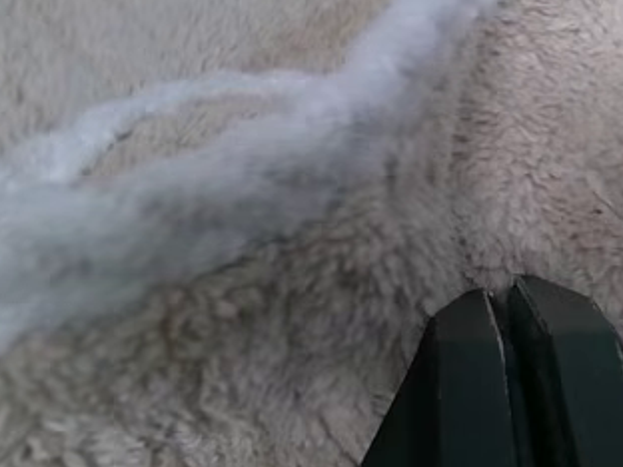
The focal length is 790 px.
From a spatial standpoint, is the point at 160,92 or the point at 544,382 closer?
the point at 544,382

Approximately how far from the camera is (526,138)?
99 mm

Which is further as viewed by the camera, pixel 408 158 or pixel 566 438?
pixel 408 158

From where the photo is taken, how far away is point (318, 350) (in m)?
0.084

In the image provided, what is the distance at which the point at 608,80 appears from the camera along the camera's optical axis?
0.330 feet

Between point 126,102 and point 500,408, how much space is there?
69 mm

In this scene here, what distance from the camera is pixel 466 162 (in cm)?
9.7

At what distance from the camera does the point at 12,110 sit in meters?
0.116

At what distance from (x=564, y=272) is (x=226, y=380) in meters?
0.041

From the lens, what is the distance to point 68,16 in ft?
0.426

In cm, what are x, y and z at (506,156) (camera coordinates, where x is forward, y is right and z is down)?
(9.8, 2.5, -1.0)

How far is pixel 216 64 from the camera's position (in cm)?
11.6

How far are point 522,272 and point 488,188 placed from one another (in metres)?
0.012

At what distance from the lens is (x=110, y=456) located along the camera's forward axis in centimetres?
7.9

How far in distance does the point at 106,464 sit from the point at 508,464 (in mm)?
40

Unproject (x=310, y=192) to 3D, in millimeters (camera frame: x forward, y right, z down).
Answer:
(90, 0, -5)

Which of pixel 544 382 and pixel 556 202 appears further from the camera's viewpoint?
pixel 556 202

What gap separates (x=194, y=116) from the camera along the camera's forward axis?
0.104 meters

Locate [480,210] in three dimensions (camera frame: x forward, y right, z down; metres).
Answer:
(0.094, 0.020, -0.003)

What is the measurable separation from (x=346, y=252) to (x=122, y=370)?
0.026m
